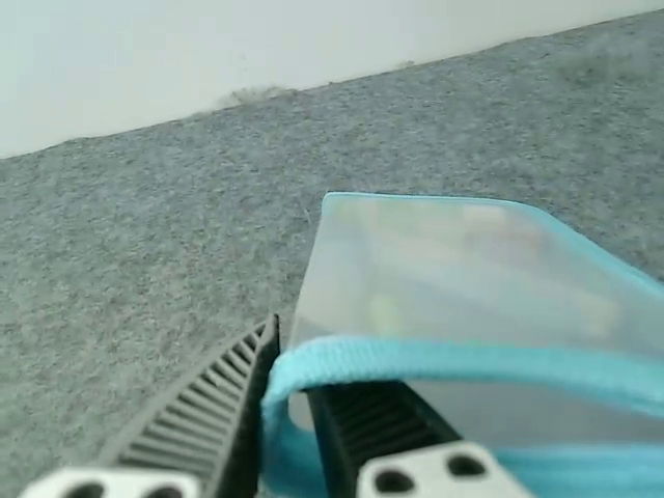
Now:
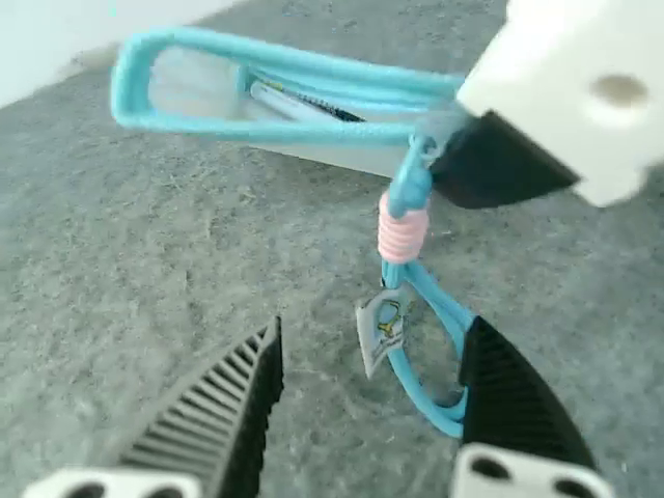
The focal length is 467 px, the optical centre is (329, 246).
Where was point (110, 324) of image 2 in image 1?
[223, 336]
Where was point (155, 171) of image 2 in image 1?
[289, 203]
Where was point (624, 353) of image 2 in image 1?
out of view
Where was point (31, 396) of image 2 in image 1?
[135, 388]
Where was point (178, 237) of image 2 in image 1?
[301, 268]
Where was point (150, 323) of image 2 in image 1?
hidden
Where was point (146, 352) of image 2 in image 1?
hidden
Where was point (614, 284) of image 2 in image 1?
out of view
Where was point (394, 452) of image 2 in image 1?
out of view
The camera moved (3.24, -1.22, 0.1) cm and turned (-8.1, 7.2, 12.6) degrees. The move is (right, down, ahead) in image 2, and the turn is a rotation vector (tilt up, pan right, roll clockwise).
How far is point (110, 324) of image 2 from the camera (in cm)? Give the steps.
In image 1: (223, 336)
Lens distortion: small
With the camera's turn undone = (223, 336) rotated by (8.1, -7.2, -12.6) degrees = (178, 299)
Parallax in x = 178 - 110 = 68 px
Pixels from centre = 178 - 329 = -151 px
Depth = (focal length × move right - pixels from centre × move ahead) / parallax = (467 × 3.24 - (-151) × 0.1) / 68 = (1513.08 - (-15.1)) / 68 = 1528.18 / 68 = 22.5 cm
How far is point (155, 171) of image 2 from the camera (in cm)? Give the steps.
In image 1: (289, 203)
Lens distortion: small
With the camera's turn undone = (289, 203) rotated by (8.1, -7.2, -12.6) degrees = (211, 151)
Parallax in x = 211 - 155 = 56 px
Pixels from centre = 211 - 329 = -118 px
Depth = (focal length × move right - pixels from centre × move ahead) / parallax = (467 × 3.24 - (-118) × 0.1) / 56 = (1513.08 - (-11.8)) / 56 = 1524.88 / 56 = 27.2 cm
